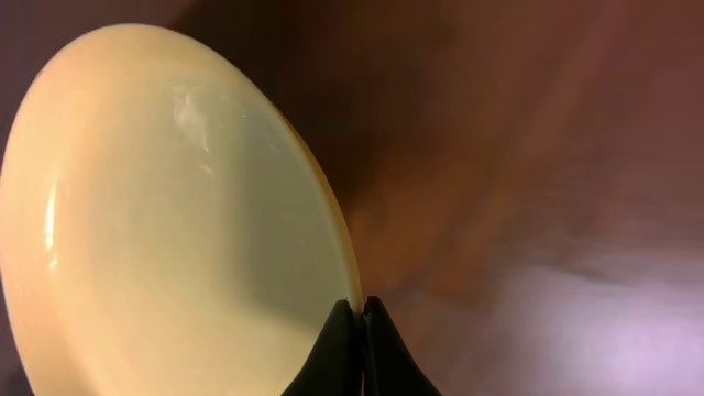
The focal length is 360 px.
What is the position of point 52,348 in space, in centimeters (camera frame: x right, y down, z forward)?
(-11.6, 5.9, 13.9)

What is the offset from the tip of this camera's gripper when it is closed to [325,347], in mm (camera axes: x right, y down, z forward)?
(-4, -5, -25)

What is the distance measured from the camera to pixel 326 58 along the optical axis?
0.211 m

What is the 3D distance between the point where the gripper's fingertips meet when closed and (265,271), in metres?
0.030

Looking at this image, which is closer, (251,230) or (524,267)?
(251,230)

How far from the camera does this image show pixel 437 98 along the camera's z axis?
190 mm

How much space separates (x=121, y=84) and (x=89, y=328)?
0.095 metres

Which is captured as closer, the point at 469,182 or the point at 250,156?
the point at 250,156

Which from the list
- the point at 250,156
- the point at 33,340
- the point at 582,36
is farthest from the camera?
the point at 582,36

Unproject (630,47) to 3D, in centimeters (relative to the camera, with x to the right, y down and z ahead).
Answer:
(12.7, -6.7, 16.0)

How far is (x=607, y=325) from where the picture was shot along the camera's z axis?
6.73 inches

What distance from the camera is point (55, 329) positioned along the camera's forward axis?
13.8 centimetres

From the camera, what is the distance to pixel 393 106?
0.653ft

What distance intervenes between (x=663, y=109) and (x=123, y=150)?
0.217m

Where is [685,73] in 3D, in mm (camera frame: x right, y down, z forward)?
(146, -54, 154)

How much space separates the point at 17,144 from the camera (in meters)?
0.121

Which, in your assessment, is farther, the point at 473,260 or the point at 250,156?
the point at 473,260

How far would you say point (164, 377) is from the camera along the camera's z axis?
0.425ft

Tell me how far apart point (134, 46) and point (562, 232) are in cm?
19.1

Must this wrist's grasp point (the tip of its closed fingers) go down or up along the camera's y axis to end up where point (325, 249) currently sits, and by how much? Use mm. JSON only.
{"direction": "up", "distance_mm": 21}

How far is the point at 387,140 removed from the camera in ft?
0.661

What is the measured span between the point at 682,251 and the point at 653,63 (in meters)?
0.085

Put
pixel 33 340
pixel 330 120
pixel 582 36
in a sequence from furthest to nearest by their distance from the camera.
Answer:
pixel 330 120 → pixel 582 36 → pixel 33 340

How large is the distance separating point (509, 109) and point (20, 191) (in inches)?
8.24

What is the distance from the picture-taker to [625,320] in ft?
0.552

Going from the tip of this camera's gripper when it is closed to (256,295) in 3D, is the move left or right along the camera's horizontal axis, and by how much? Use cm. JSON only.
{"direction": "left", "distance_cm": 2.8}

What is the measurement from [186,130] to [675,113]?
0.653ft
